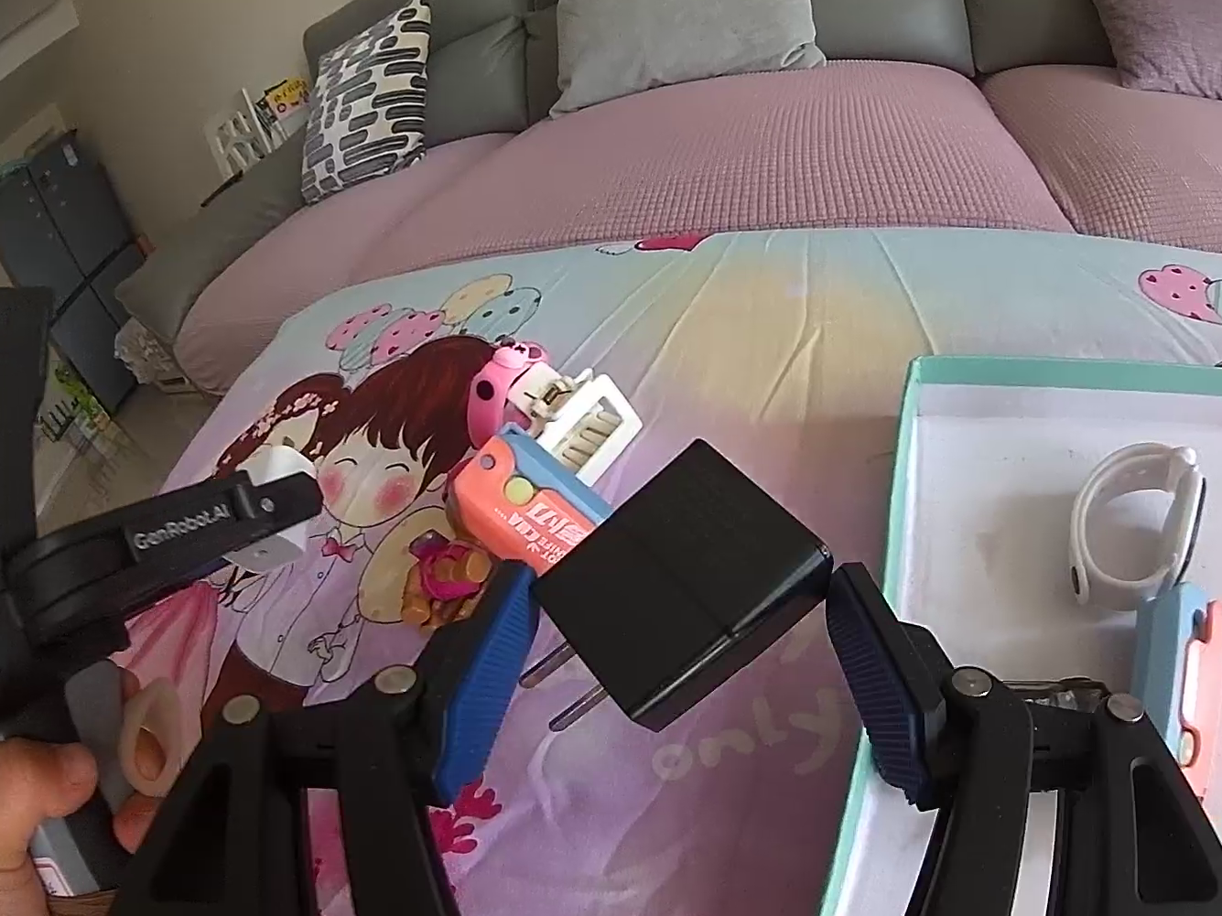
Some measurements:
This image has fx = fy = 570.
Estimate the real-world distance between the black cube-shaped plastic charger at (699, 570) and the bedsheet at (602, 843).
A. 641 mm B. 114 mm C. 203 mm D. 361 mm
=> B.
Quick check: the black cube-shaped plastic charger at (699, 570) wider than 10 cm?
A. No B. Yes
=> A.
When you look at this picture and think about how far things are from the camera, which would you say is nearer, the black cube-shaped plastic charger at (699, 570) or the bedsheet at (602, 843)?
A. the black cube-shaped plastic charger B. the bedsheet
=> A.
